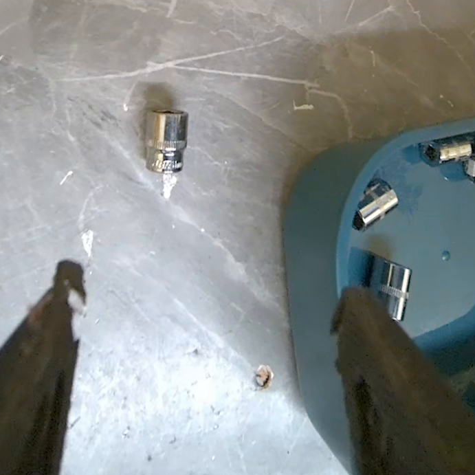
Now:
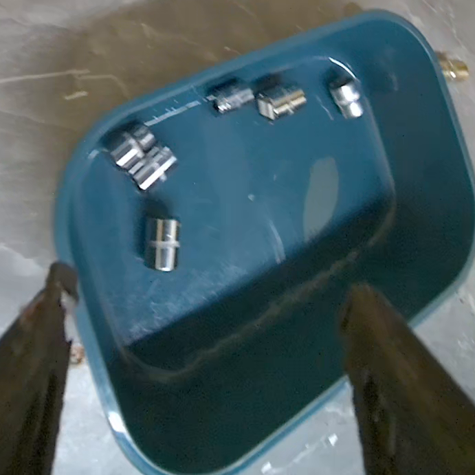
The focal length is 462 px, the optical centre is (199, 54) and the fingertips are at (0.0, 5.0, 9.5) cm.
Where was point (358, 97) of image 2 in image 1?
out of view
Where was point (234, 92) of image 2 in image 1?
[453, 145]
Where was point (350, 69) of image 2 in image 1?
out of view
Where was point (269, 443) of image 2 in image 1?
out of view
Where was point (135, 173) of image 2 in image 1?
[363, 206]
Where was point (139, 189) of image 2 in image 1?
[363, 223]
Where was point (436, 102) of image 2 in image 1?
out of view
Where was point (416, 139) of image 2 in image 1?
out of view
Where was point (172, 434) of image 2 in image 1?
out of view
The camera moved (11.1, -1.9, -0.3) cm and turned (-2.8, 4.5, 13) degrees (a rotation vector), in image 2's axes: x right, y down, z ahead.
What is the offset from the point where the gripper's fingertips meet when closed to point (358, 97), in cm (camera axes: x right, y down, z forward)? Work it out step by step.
In image 1: out of view, so can't triangulate
Depth ≈ 32.0 cm
Right of the camera ≈ 11.0 cm
Down from the camera ≈ 2.8 cm
From the fingertips = (right, down, depth) - fingertips = (11.0, 2.8, 32.0) - (0.0, 5.0, 9.5) = (11.0, -2.2, 22.5) cm
Is that point where the fingertips would close? no
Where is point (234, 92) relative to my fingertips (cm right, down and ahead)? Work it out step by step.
In image 1: (453, 145)
Lens distortion: small
With the camera's turn undone = (453, 145) rotated by (2.8, -4.5, -13) degrees = (417, 66)
Shift in x = 417 - 234 = 183 px
Pixels from centre = 417 - 199 = 218 px
Depth = (focal length * move right - pixels from centre * move ahead) / shift = (462 * 11.1 - 218 * (-0.3)) / 183 = (5128.2 - (-65.4)) / 183 = 5193.6 / 183 = 28.4 cm
Right of the camera = (x - centre x) * depth / focal length = (234 - 199) * 28.4 / 462 = 2.2 cm
Down from the camera = (y - centre y) * depth / focal length = (92 - 54) * 28.4 / 462 = 2.3 cm
From the fingertips = (right, down, depth) - fingertips = (2.2, 2.3, 28.4) - (0.0, 5.0, 9.5) = (2.2, -2.7, 18.9) cm
Is that point where the fingertips would close? no
